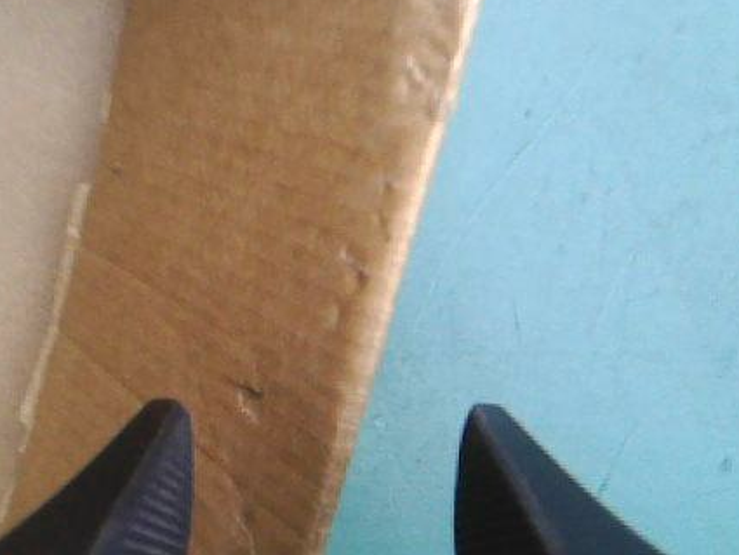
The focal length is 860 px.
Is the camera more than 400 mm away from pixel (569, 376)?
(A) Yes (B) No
B
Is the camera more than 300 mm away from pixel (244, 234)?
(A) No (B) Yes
A
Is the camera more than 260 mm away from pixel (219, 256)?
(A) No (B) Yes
A
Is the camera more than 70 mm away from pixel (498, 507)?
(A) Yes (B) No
A
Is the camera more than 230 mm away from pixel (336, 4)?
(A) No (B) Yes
A
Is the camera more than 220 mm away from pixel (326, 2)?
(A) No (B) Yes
A
